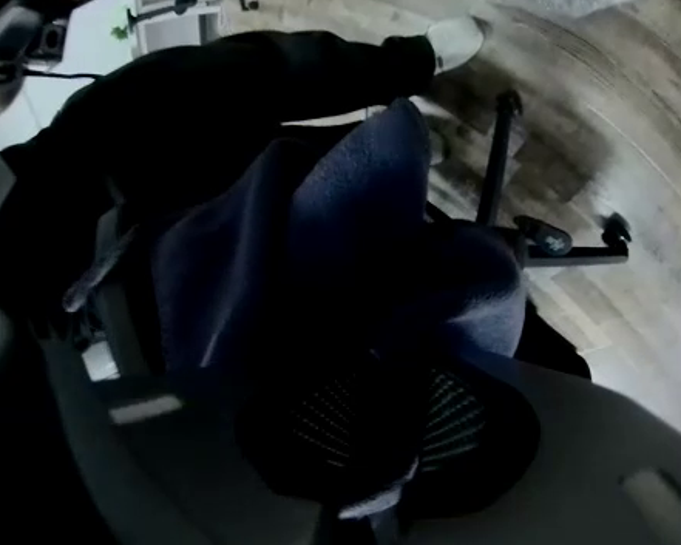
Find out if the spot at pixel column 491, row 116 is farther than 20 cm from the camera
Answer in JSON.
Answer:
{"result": true}
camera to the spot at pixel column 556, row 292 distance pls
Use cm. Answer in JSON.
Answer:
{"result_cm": 50.8}
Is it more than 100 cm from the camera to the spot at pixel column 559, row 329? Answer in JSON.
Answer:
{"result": false}
